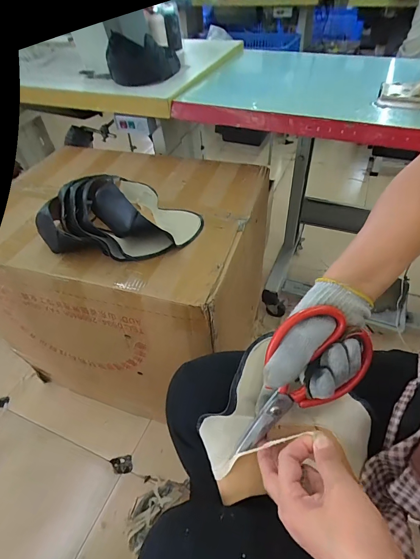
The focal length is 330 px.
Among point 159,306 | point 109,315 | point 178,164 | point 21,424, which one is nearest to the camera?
point 159,306

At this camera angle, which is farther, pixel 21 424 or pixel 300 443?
pixel 21 424

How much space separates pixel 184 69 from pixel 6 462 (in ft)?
4.30

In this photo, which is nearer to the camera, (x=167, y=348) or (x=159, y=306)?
(x=159, y=306)

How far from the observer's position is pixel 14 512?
0.88m

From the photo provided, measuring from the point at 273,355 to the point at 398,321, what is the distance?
0.97m

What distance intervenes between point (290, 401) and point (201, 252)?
367 mm

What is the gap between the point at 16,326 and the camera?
2.592 ft

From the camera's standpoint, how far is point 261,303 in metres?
1.23

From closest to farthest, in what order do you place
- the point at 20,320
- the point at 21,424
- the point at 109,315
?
the point at 109,315 < the point at 20,320 < the point at 21,424

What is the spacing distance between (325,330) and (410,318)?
1.00 metres

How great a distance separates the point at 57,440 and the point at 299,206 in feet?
3.78

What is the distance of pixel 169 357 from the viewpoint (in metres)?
0.69

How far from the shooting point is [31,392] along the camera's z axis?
1107 millimetres

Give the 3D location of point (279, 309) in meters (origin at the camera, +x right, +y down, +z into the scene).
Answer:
(0.261, 0.115, 1.238)

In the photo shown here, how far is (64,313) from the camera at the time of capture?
683 millimetres

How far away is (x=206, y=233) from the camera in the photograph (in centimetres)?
68.4

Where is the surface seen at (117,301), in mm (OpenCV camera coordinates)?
(-168, 39, 600)

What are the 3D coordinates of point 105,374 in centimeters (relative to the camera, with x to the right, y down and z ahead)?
(-25.8, 23.6, 81.7)

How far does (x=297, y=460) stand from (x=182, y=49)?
1.25 metres

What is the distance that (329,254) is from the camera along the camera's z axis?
1.41 meters

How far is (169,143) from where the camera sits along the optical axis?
130.5 centimetres

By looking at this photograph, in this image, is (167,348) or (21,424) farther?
(21,424)
